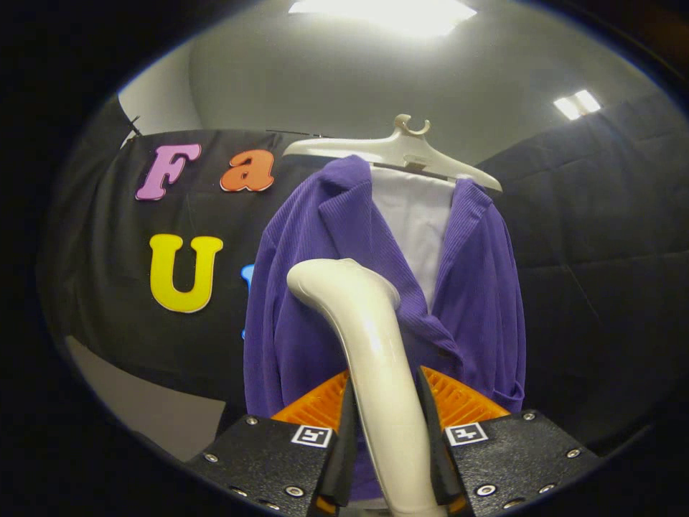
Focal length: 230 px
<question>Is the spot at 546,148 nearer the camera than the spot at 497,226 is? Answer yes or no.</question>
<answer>No.</answer>
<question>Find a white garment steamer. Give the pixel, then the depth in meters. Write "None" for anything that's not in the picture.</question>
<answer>369,360, 0.107 metres</answer>
